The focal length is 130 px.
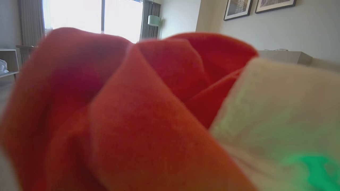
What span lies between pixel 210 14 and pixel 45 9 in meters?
2.976

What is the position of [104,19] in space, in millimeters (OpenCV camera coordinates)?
(-1507, -1741, 2974)

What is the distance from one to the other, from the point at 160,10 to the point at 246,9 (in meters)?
2.391

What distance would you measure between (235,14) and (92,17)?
2911mm

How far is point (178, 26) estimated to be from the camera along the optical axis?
2445mm

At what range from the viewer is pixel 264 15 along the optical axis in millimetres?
1360

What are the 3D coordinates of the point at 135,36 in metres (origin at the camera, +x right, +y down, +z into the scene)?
(-0.878, -1.522, 3.354)

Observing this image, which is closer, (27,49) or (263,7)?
(263,7)

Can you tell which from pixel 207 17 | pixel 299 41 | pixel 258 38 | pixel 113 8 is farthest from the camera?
pixel 113 8

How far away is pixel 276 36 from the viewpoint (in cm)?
127.2

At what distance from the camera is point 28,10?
214.9 cm

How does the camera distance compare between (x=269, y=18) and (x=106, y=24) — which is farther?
(x=106, y=24)

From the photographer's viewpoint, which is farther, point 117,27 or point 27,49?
point 117,27

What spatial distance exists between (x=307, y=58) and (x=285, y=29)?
1.473 feet

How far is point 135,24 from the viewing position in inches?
128.64

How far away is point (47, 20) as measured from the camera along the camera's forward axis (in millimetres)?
2360

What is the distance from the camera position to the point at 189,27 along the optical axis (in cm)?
215.8

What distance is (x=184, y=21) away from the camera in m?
2.280

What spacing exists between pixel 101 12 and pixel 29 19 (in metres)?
1.311

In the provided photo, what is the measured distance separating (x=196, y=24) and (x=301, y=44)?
132.7 cm

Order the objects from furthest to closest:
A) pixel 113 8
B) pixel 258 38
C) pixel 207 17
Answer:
pixel 113 8, pixel 207 17, pixel 258 38

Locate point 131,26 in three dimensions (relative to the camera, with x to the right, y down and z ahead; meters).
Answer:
(-0.960, -1.713, 3.251)

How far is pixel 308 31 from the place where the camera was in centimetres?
104.1
